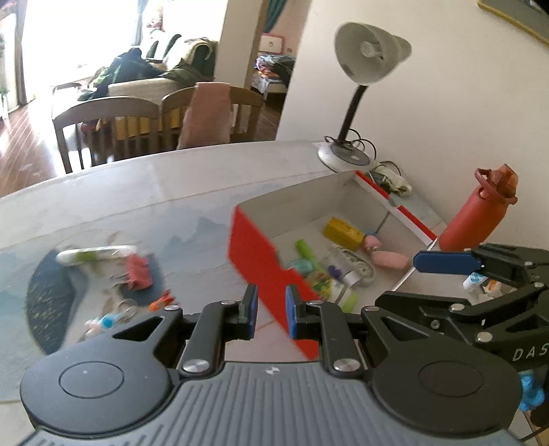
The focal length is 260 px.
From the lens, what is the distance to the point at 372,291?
15.56 inches

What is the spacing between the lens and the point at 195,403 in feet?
0.152

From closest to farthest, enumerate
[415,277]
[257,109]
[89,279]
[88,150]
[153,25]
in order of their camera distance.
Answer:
1. [89,279]
2. [415,277]
3. [257,109]
4. [88,150]
5. [153,25]

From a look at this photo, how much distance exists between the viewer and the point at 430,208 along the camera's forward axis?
26.03 inches

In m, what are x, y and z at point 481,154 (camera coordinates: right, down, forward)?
(0.594, -0.211, 0.523)

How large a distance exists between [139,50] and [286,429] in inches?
99.07

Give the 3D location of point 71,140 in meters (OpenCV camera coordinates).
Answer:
(-1.912, -0.852, 1.814)

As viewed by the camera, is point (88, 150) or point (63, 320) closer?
point (63, 320)

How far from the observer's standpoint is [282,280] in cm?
29.1

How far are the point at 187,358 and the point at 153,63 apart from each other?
270.9 centimetres

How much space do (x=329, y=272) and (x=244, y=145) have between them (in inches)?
16.86

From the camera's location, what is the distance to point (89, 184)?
443 mm

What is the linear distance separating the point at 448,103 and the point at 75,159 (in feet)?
7.970

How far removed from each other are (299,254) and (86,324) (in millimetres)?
345

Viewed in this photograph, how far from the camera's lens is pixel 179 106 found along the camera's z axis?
0.881 metres

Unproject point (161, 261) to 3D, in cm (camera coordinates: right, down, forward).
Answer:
(-16.6, 5.0, 36.4)

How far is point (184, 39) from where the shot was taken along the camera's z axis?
1631 mm

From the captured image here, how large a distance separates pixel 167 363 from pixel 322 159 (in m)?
0.677

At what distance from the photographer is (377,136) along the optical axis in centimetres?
82.0

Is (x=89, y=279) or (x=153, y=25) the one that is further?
(x=153, y=25)

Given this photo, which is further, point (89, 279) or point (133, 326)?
point (89, 279)

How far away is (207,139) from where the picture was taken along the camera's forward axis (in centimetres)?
102.5

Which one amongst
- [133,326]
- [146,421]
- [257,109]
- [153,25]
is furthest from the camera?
[153,25]
